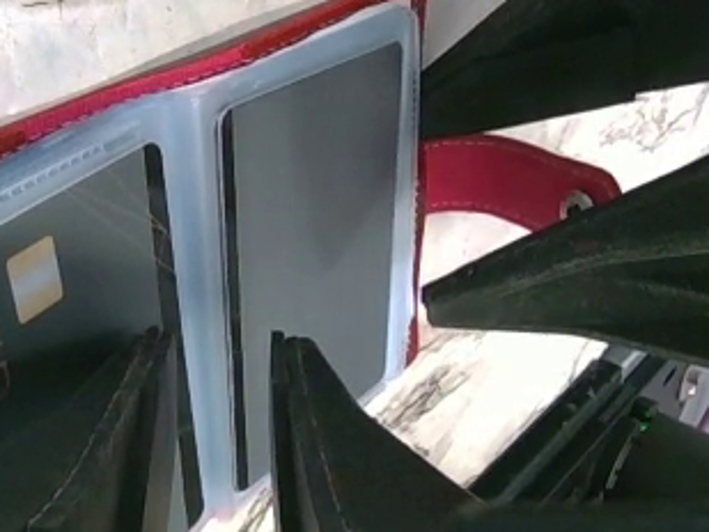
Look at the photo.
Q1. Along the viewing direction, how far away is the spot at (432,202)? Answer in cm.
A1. 22.6 centimetres

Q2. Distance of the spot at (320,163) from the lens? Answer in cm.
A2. 17.5 centimetres

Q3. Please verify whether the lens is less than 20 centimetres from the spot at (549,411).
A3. no

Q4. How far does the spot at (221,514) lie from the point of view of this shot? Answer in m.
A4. 0.190 metres

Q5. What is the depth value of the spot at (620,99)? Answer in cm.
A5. 20.1 centimetres

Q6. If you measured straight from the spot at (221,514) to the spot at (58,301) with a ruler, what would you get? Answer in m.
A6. 0.078 metres

